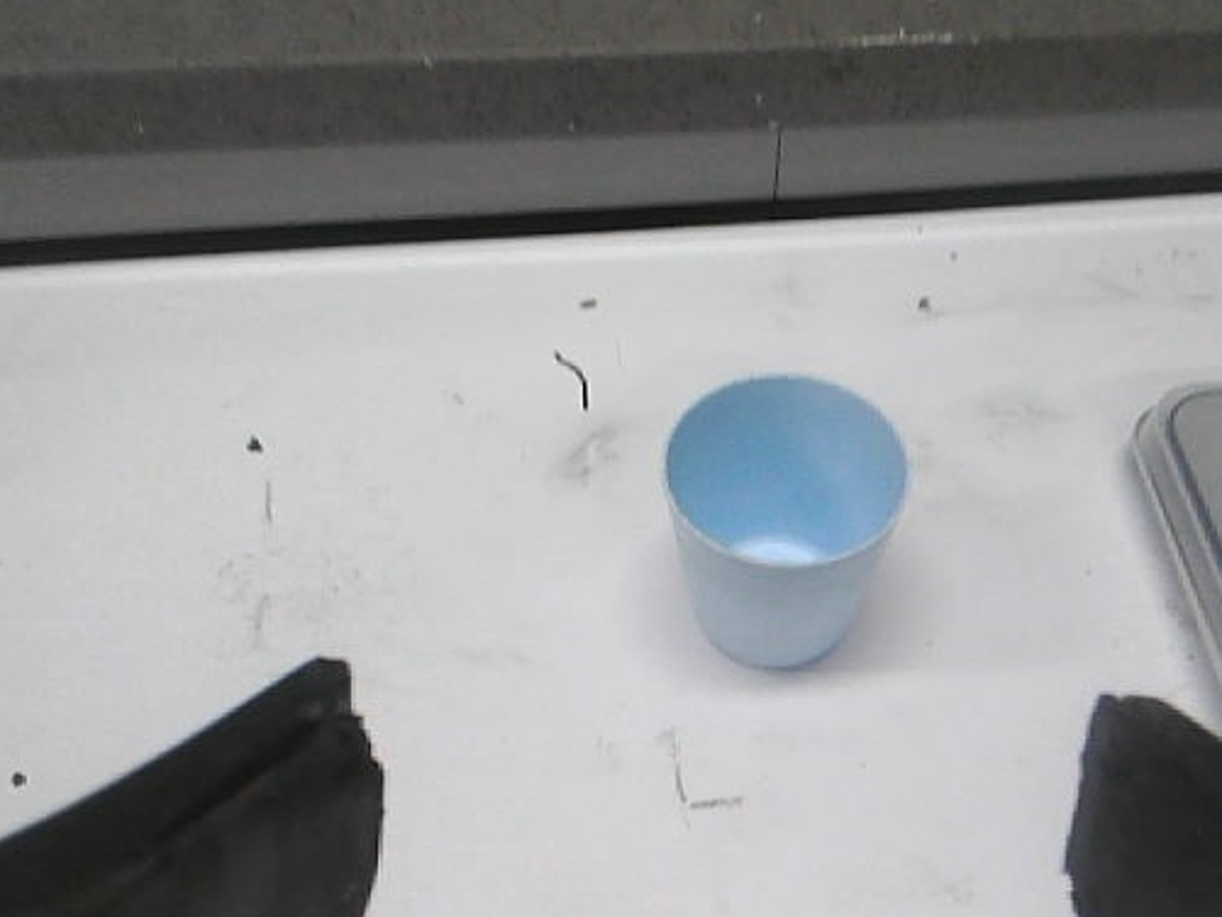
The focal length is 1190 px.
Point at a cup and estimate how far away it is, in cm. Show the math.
Pixel: (784, 462)
Edge pixels: (786, 376), (786, 667)
Apparent size = 667 - 376 = 291 px
Actual size: about 9.8 cm
Distance = focal length * actual size / apparent size = 1190 * 9.8 / 291 = 40.1 cm
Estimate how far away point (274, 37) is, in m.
0.47
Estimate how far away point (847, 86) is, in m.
0.50
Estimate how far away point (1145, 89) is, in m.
0.52
